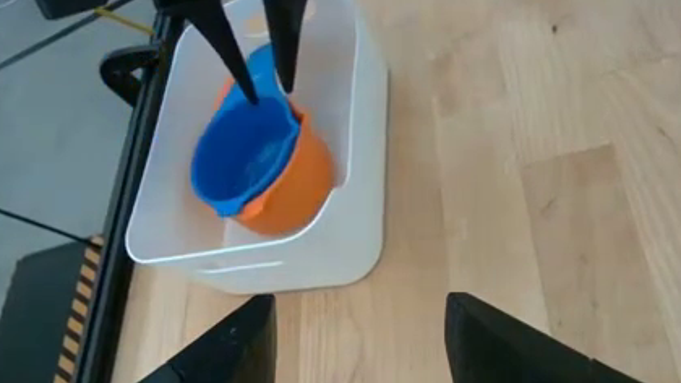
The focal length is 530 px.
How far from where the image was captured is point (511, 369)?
0.250 ft

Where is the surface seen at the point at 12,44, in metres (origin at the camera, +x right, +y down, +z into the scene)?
(-1.938, -0.865, 3.057)

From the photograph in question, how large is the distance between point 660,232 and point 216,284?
0.804 ft

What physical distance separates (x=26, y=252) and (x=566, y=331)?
2190 millimetres

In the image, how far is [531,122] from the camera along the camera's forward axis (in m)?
0.31

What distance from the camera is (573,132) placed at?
298 millimetres

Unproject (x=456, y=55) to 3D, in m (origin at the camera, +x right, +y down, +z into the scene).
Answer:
(0.078, -0.091, 0.363)

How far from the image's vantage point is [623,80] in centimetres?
29.9

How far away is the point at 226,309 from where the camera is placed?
34.9 cm

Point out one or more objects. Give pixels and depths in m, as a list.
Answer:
- blue cup (237, 158): 0.355 m
- orange cup (302, 190): 0.318 m

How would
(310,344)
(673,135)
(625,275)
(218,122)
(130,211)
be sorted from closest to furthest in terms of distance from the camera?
(625,275) < (673,135) < (310,344) < (218,122) < (130,211)

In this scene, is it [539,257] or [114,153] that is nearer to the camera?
[539,257]

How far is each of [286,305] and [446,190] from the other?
0.400 ft

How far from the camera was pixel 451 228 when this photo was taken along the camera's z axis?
0.994 feet

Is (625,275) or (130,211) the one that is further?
(130,211)

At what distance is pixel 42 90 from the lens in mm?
2574

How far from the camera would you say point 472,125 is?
1.084 ft

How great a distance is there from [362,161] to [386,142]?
0.201ft
